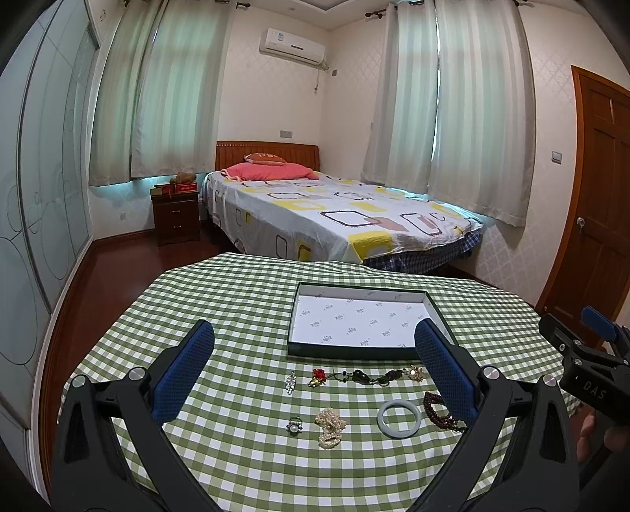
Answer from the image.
Find the distance between the spot at <156, 189> and the spot at <374, 72>. Give it in feet. Digits only.

8.3

how far is it the spot at <224, 158> to the spot at <421, 345>
Give it in feet. Digits only.

8.7

Find the depth of the spot at <421, 345>. Give it in feet. Digits only.

0.3

Give me the direct distance from the spot at <395, 71> to the spot at <435, 134>. Give it in feet. Digits only.

2.5

How far from the camera would you say the spot at <447, 351> is (feet)? Digits only.

0.3

How much distance separates the camera from the spot at <395, 71> (feet)? Digits only.

5.8

The spot at <156, 189> is how far from the camera (feet)? Digits only.

5.8

Depth of the spot at <374, 72> from the viewer (feet)? Digits only.

6.8

